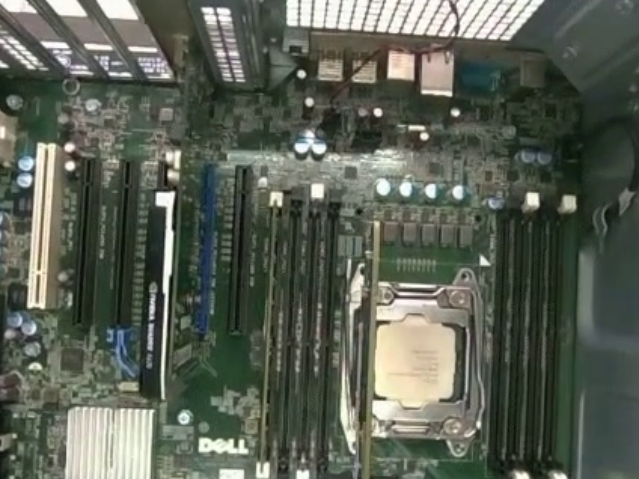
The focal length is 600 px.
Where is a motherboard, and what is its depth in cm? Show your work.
Pixel: (216, 261)
Endpoints: (5, 349), (571, 339)
Size in the image = sqrt((571 - 5)^2 + (349 - 339)^2) = 566 px
Physical size: about 30.8 cm
Depth = focal length * physical size / size in the image = 600 * 30.8 / 566 = 32.7 cm
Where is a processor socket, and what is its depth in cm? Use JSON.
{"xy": [427, 396], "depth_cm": 31.9}
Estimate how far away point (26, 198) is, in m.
0.313
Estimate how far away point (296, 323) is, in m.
0.322
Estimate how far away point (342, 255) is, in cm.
32.6
